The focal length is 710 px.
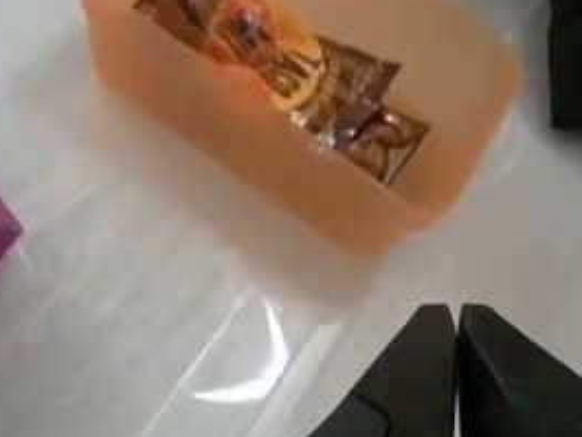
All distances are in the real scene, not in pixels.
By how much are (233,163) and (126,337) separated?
93mm

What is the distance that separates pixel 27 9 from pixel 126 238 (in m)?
0.13

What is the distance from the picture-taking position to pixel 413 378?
0.251ft

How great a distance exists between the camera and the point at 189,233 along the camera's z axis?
330mm

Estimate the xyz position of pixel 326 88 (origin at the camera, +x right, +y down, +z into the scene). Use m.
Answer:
(0.019, -0.065, 0.360)

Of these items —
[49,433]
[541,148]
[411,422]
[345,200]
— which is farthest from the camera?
[541,148]

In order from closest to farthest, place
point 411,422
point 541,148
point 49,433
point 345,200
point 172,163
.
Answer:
point 411,422 → point 49,433 → point 345,200 → point 172,163 → point 541,148

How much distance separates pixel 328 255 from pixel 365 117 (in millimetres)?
72

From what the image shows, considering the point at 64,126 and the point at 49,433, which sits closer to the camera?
the point at 49,433

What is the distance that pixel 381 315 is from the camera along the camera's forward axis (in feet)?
1.10

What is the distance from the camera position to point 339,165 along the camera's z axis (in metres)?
0.29

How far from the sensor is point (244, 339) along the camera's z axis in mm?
314

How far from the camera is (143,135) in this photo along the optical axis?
348 mm

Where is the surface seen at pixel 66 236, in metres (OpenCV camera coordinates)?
(-0.092, 0.007, 0.314)

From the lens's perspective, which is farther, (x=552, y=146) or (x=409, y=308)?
(x=552, y=146)

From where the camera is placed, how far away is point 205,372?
303 millimetres

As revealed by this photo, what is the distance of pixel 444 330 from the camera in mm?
91

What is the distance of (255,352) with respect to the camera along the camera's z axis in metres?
0.31

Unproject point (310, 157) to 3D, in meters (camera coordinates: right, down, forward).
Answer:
(0.009, -0.026, 0.301)

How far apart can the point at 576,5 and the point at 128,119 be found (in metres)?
0.30

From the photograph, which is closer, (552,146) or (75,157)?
(75,157)

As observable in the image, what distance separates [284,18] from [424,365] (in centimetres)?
32.6

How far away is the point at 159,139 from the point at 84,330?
0.10m
